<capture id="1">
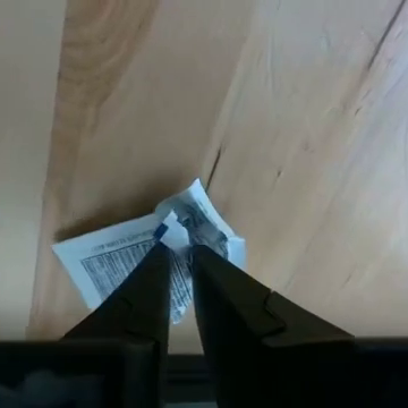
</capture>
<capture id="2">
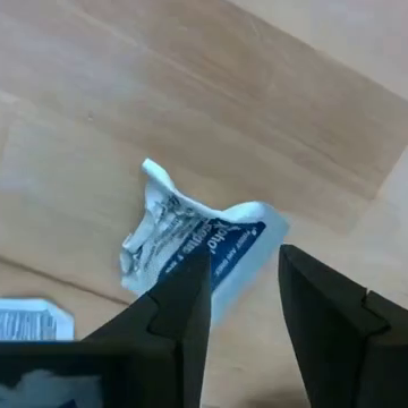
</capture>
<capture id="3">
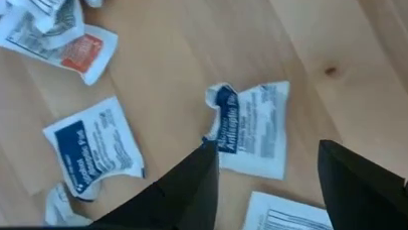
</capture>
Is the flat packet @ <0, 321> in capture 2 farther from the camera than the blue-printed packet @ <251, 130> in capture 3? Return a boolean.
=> false
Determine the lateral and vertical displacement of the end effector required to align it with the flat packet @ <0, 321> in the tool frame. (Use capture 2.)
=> left: 8.1 centimetres, down: 2.3 centimetres
